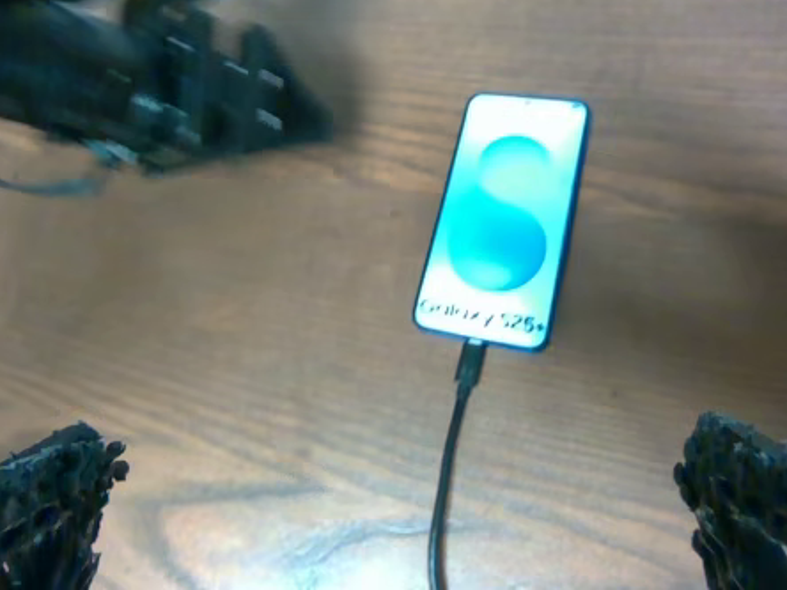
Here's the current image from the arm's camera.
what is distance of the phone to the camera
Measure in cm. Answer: 33.4 cm
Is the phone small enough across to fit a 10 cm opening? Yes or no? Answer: Yes
